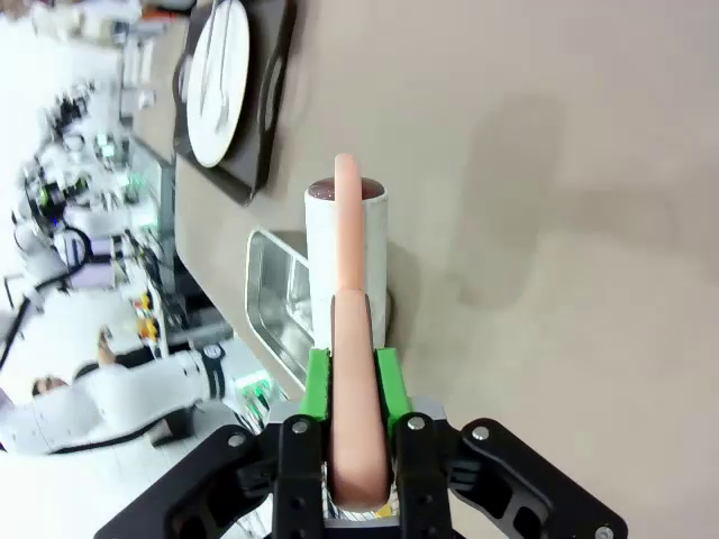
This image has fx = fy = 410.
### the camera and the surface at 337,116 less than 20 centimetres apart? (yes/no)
No.

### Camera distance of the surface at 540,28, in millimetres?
211 millimetres.

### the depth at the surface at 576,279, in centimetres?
22.7 centimetres.

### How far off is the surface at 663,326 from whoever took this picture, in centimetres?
18.6 centimetres.

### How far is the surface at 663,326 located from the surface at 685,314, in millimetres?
16 millimetres.

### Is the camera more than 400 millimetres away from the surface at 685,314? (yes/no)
No.

